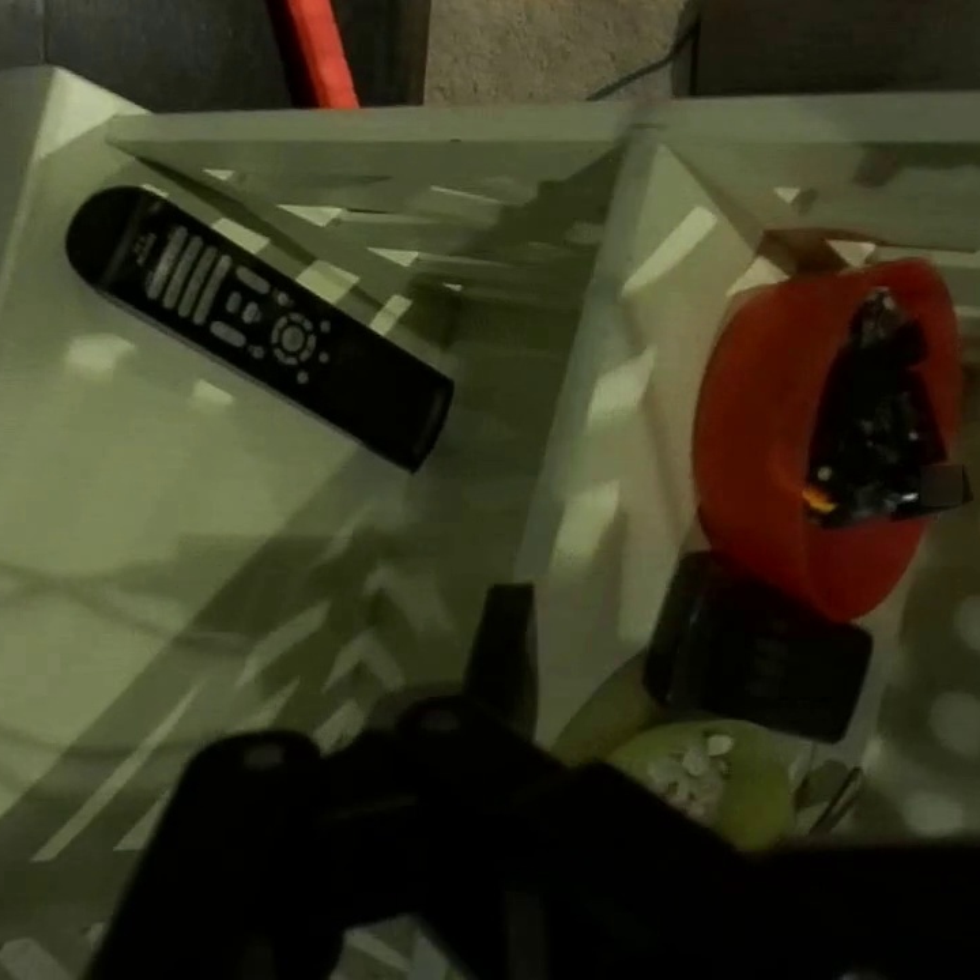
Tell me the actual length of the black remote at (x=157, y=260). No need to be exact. 230 mm.
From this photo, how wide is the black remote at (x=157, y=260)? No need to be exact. 53 mm.
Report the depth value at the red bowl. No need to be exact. 320 mm.
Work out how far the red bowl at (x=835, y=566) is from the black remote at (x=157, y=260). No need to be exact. 333 mm.
